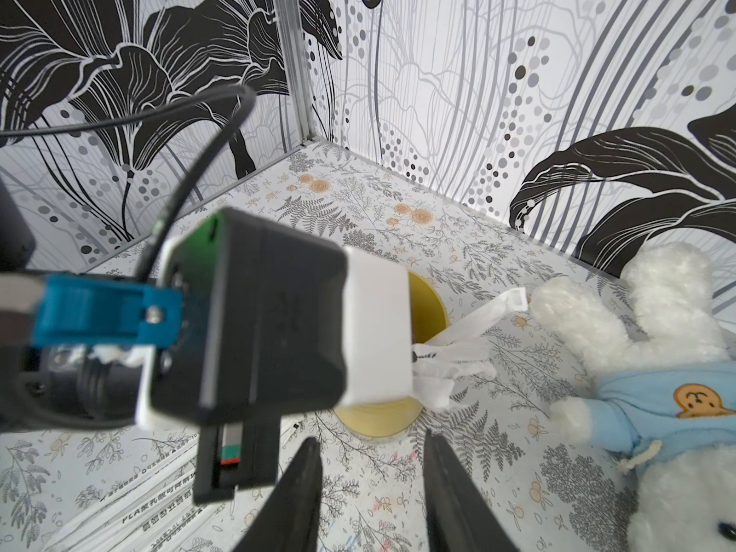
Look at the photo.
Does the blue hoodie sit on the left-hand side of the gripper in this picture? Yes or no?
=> No.
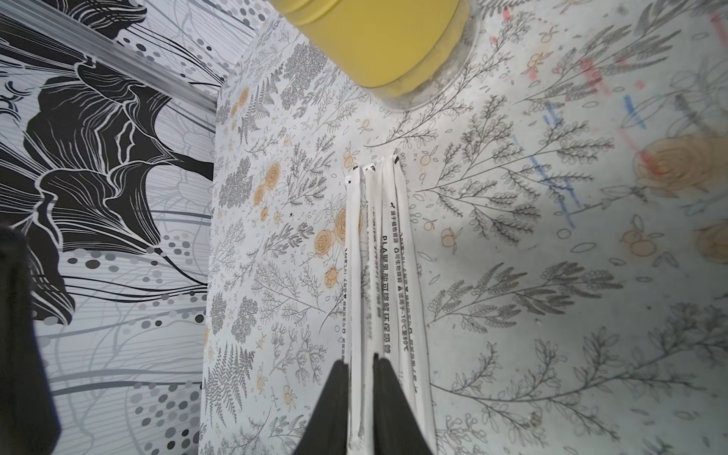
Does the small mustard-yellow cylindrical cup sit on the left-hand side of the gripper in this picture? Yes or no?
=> No.
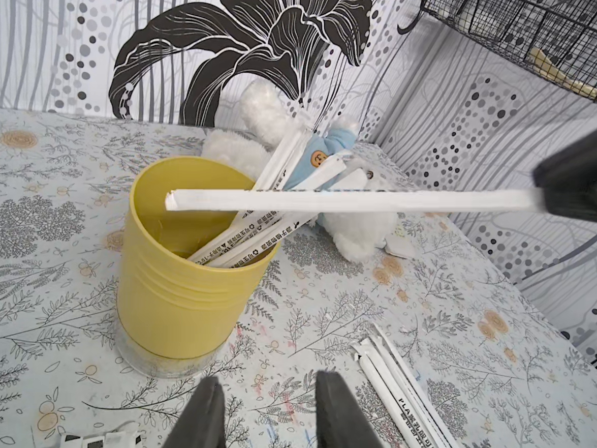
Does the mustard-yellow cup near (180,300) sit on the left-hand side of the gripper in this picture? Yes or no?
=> Yes.
